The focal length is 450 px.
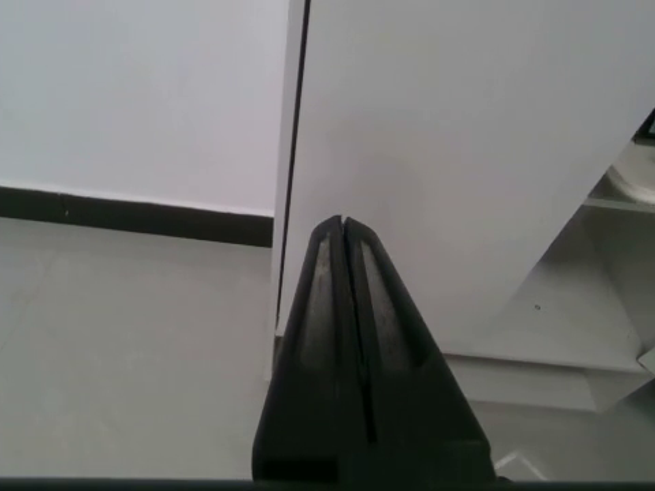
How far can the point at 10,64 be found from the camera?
19.10 inches

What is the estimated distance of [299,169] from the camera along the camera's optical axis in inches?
12.06

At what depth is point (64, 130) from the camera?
1.772 feet

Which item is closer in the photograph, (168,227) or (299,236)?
(299,236)

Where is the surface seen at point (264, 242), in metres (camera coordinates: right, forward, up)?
(-0.095, 0.653, 0.005)

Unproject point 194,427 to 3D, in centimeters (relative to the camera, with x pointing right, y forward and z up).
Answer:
(-15.1, 49.2, -20.7)

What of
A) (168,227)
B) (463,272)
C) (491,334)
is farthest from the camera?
(168,227)

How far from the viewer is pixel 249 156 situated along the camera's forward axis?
563mm

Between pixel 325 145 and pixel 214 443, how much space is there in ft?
1.21

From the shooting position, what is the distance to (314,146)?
293 millimetres

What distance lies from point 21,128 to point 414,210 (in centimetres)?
51.0

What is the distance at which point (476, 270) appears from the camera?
0.38 m

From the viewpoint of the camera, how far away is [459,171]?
30.8cm

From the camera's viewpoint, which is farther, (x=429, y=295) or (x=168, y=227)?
(x=168, y=227)

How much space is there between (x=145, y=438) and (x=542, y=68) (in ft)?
1.65

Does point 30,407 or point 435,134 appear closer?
point 435,134

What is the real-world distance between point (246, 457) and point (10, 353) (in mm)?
314

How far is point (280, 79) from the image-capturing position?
495 mm

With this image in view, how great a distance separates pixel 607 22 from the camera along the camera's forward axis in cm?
24.2

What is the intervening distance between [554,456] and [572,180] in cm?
39.7

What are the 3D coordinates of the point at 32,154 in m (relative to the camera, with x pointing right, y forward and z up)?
(-0.390, 0.565, 0.120)

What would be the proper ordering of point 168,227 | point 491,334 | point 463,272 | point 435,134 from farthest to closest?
point 168,227 → point 491,334 → point 463,272 → point 435,134

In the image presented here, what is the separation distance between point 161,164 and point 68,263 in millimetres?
197
